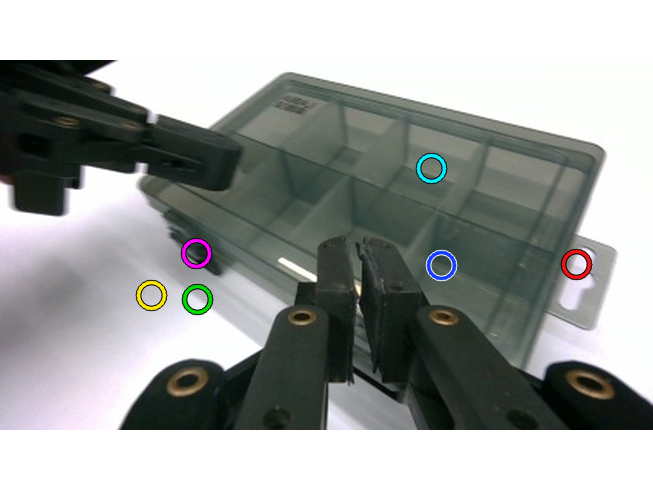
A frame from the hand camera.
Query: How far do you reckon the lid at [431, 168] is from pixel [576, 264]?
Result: roughly 11 cm
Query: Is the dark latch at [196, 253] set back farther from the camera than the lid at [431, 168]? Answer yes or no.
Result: no
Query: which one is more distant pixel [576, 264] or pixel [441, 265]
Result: pixel [441, 265]
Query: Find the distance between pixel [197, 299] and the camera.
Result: roughly 19 cm
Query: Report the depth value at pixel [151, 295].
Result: roughly 19 cm
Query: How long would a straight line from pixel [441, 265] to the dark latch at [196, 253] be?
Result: roughly 13 cm
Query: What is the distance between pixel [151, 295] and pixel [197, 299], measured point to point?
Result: roughly 3 cm
